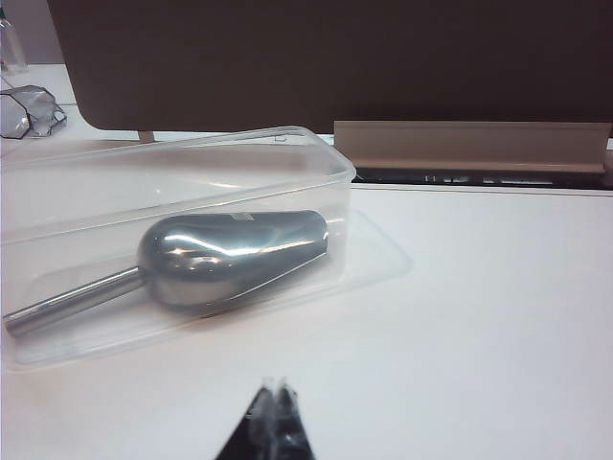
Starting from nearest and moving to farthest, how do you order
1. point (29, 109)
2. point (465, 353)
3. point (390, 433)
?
1. point (390, 433)
2. point (465, 353)
3. point (29, 109)

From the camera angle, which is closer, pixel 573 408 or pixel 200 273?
pixel 573 408

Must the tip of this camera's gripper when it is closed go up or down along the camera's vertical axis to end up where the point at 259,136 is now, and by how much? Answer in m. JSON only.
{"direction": "up", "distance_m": 0.131}

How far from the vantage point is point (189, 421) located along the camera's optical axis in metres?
0.267

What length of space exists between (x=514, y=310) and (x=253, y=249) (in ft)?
0.710

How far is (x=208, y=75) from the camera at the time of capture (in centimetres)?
63.2

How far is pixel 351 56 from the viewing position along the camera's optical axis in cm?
58.6

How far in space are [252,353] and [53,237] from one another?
6.00 inches

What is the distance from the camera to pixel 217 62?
24.40 inches

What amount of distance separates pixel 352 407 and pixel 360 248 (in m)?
0.187

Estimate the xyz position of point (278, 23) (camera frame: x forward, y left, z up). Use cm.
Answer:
(57.7, 4.5, 27.1)

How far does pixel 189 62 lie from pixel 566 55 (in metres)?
0.502

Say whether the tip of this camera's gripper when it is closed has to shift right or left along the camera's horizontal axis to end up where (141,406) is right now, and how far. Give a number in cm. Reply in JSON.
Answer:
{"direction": "left", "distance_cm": 9.9}

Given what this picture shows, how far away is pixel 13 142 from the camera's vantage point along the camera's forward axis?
75.2 centimetres

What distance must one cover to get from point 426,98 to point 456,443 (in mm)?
468

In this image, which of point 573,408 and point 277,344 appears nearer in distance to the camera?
point 573,408

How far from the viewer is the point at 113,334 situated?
0.334 metres

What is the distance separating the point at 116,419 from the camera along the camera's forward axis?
0.270 m

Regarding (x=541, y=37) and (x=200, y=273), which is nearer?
(x=200, y=273)

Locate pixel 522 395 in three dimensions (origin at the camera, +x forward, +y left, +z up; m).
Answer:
(0.279, -0.134, -0.106)

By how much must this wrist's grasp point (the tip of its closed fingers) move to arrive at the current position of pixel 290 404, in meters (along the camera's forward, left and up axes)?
(0.180, 0.005, -0.074)

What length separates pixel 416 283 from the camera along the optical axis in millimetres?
383

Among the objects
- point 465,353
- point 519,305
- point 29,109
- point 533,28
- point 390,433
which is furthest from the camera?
point 29,109

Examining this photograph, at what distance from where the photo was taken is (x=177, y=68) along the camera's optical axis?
24.95 inches

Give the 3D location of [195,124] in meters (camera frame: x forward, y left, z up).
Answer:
(0.677, 0.180, 0.162)

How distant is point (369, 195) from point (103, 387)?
0.361m

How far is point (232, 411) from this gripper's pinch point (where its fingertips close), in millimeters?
197
